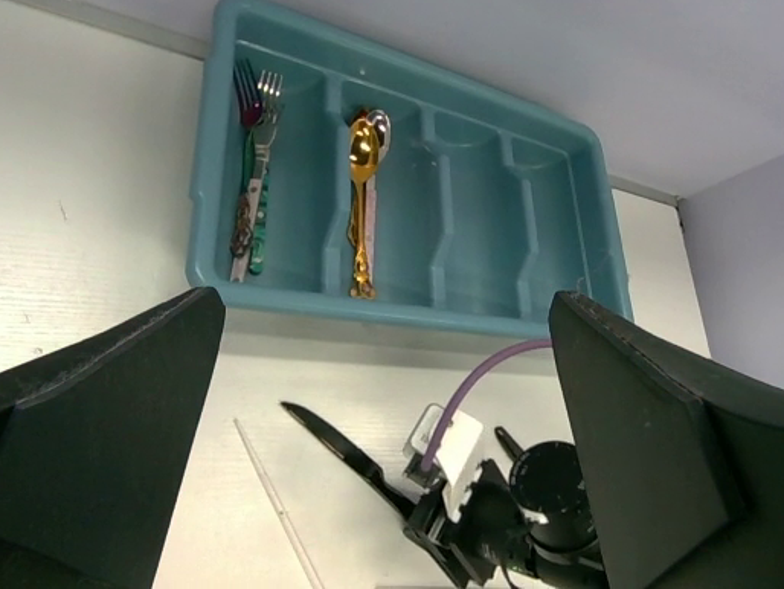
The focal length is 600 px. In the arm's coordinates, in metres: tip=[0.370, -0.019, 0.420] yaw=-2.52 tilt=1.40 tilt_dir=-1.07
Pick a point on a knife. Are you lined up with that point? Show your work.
Knife: pixel (348, 452)
Spot straight below the gripper: (110, 457)
Gap right in the image ~ 0.200 m
Gap up in the image ~ 0.018 m
Image right, in the arm's axes = (cos(yaw), sin(yaw)) = (cos(-2.52), sin(-2.52)) = (-0.813, -0.582)
Image up, in the arm's axes = (-sin(yaw), cos(yaw)) = (0.582, -0.813)
Move = gap right * image right + gap up * image up = 0.200 * (-0.813, -0.582) + 0.018 * (0.582, -0.813) = (-0.152, -0.131) m
New position = tip + move = (0.370, -0.019) + (-0.152, -0.131) = (0.218, -0.150) m
Distance to move = sqrt((-0.152)**2 + (-0.131)**2) = 0.201 m
Lined up (within 0.02 m)? 0.201 >= 0.02, so no
